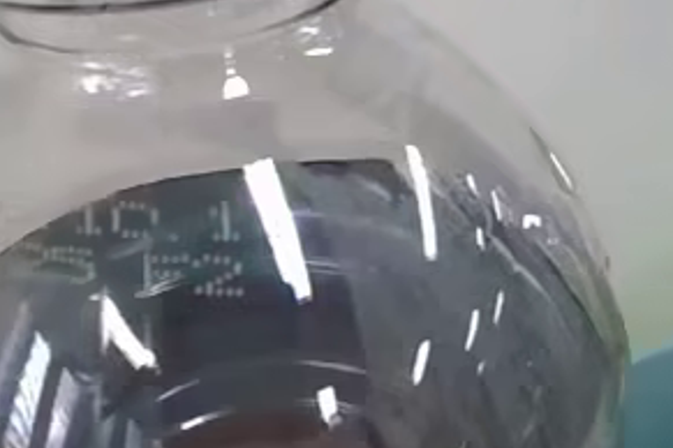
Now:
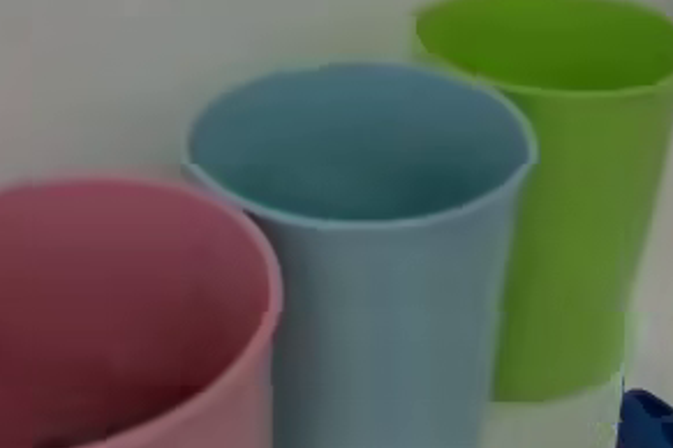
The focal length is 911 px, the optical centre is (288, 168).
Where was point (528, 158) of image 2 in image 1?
out of view
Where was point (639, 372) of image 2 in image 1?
out of view
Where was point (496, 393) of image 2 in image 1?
out of view
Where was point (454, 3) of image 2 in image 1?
out of view
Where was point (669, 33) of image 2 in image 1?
out of view
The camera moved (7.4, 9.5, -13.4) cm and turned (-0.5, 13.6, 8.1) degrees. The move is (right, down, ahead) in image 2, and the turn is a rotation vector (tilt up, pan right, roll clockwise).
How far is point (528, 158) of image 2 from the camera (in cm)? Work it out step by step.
In image 1: out of view, so can't triangulate
Depth by eye ≈ 40.2 cm
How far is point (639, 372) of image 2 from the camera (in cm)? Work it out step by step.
In image 1: out of view, so can't triangulate
Depth by eye ≈ 59.7 cm
